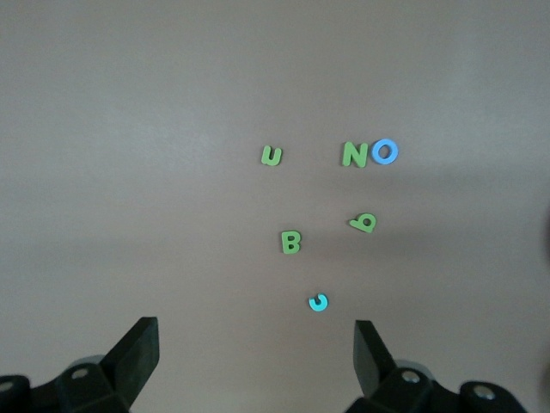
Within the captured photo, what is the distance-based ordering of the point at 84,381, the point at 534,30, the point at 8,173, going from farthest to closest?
1. the point at 8,173
2. the point at 534,30
3. the point at 84,381

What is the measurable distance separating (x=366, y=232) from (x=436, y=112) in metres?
0.19

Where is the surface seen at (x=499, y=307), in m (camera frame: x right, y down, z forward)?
(0.322, 0.141, 0.479)

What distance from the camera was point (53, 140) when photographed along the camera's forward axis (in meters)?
0.45

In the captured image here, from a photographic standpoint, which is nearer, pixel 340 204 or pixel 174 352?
pixel 340 204

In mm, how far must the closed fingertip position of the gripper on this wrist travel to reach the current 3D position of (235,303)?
329

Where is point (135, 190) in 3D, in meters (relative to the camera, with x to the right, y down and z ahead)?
(-0.197, -0.027, 0.459)

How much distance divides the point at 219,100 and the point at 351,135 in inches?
7.19

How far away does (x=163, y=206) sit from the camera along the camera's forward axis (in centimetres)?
46.2

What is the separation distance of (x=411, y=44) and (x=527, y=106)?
17.6cm

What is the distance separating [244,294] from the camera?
47.9 centimetres

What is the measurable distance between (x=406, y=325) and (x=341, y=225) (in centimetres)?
17.8

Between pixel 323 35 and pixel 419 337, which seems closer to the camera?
pixel 323 35

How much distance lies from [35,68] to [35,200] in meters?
0.18

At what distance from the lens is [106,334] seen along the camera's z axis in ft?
1.61

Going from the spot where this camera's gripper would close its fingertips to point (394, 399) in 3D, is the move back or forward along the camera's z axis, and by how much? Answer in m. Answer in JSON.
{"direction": "back", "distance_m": 0.071}

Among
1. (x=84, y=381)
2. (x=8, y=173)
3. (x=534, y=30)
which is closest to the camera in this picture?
(x=84, y=381)

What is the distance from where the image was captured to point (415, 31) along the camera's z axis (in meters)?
0.43

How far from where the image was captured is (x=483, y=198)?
0.46 metres

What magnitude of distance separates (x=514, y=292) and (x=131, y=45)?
0.63 metres

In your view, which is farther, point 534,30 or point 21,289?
point 21,289

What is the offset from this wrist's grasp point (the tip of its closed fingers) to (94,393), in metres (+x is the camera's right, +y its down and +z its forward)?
(-0.042, -0.010, -0.070)

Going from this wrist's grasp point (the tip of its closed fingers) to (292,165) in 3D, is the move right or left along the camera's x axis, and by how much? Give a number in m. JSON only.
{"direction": "right", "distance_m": 0.031}

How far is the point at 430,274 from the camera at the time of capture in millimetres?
473

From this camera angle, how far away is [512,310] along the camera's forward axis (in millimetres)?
479

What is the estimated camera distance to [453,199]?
0.46 meters

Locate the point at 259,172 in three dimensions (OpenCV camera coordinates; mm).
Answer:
(-24, -51, 455)
